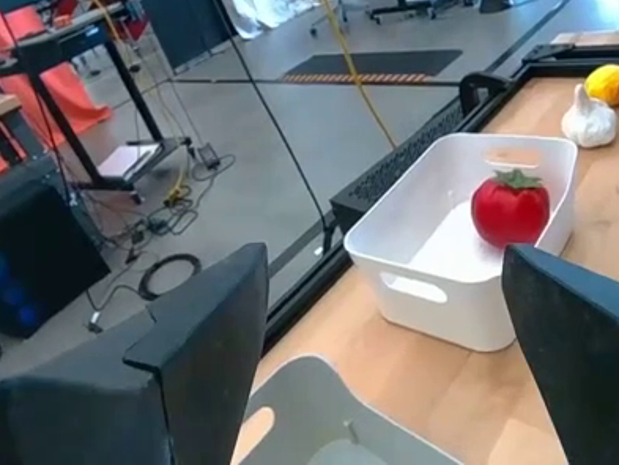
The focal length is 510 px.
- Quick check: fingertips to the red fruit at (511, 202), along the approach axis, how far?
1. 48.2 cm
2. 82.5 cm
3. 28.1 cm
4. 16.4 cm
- 3. 28.1 cm
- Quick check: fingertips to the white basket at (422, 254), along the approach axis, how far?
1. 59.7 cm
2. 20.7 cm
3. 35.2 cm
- 3. 35.2 cm
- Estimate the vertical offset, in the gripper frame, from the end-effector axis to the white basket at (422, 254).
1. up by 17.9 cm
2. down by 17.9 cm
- 2. down by 17.9 cm
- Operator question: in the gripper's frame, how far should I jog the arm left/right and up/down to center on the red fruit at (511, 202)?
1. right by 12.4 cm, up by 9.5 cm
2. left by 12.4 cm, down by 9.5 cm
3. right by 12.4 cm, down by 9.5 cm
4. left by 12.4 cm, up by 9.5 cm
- 3. right by 12.4 cm, down by 9.5 cm
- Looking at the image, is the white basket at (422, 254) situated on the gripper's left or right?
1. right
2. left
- 1. right
